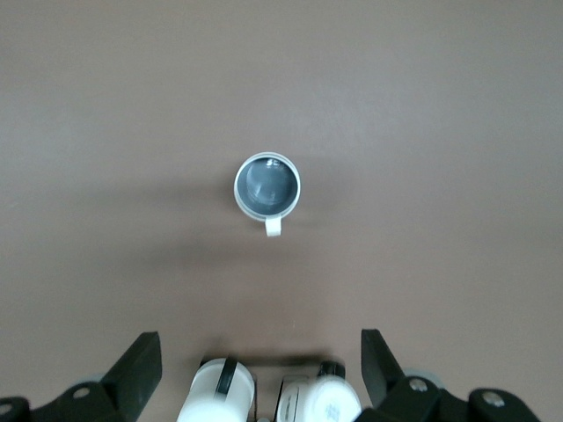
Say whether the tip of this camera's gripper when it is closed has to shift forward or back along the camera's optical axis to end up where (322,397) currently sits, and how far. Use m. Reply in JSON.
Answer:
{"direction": "forward", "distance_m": 0.271}

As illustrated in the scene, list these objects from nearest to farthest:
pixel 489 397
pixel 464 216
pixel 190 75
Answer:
pixel 489 397, pixel 190 75, pixel 464 216

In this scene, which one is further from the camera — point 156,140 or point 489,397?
point 156,140

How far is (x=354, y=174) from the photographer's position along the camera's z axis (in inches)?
20.15

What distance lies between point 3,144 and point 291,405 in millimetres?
574

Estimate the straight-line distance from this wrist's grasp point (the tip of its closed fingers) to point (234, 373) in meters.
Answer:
0.367

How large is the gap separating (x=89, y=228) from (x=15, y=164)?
144 millimetres

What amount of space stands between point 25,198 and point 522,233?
77.7 centimetres

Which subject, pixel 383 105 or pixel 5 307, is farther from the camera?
pixel 5 307

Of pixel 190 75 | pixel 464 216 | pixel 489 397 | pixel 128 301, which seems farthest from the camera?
pixel 128 301

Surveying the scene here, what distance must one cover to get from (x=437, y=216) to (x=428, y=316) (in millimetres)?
167

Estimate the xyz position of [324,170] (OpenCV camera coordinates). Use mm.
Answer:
(61, -63, 512)

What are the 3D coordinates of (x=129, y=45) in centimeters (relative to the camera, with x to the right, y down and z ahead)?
(-22.0, -23.9, 48.2)

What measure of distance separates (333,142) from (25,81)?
461 millimetres

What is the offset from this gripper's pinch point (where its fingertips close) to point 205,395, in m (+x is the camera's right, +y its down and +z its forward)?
(-0.092, 0.180, 0.279)

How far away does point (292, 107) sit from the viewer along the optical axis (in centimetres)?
49.6

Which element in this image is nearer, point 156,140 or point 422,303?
point 156,140

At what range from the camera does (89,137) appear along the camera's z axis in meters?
0.508

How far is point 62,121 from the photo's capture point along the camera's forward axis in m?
0.504

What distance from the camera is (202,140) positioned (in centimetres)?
50.6

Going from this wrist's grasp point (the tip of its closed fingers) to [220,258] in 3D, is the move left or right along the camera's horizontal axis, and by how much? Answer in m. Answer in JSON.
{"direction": "left", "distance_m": 0.090}

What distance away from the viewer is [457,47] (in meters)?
0.476

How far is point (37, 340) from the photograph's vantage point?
57.0 centimetres

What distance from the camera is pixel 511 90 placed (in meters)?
0.485

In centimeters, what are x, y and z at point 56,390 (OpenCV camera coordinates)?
(-39.6, 31.1, 58.8)

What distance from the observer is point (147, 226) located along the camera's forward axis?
1.744ft

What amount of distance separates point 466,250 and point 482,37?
31.0 centimetres
